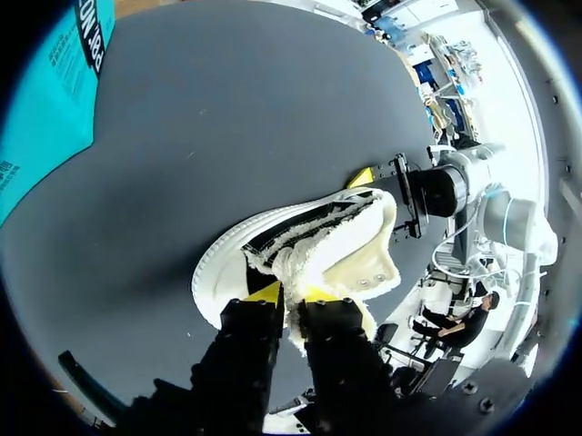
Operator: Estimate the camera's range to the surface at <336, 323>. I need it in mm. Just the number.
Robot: 69
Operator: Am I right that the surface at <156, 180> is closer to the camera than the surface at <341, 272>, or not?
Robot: Yes.
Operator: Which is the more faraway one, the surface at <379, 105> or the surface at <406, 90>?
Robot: surface at <406, 90>
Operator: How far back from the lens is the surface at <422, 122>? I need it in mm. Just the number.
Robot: 444
